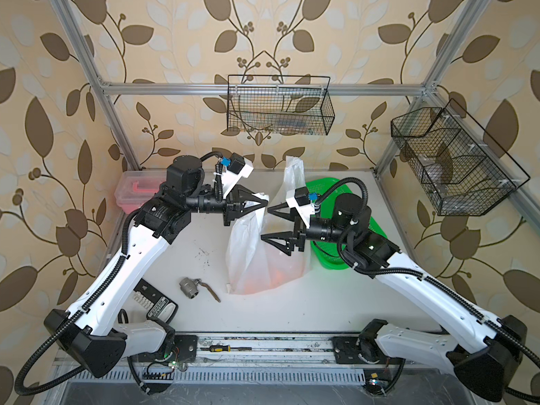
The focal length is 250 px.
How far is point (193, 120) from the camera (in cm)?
105.3
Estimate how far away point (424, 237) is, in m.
0.97
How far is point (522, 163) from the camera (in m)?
0.61
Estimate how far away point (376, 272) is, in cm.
50.3
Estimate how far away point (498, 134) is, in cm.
68.2
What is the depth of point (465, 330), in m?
0.41
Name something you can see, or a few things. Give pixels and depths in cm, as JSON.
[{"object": "side black wire basket", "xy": [463, 170], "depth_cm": 74.6}]
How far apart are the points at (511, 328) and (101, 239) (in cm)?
113.4
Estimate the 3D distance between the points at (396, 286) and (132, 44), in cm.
101.5
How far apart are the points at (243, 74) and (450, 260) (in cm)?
95.0
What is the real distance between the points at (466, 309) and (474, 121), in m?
0.58
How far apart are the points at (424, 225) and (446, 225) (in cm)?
9.5
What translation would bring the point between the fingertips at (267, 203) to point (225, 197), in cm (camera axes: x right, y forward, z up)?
-9.3, -4.2, 1.5
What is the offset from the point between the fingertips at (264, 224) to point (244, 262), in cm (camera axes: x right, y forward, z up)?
-4.8, 5.0, -10.9
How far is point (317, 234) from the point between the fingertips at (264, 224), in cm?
13.0
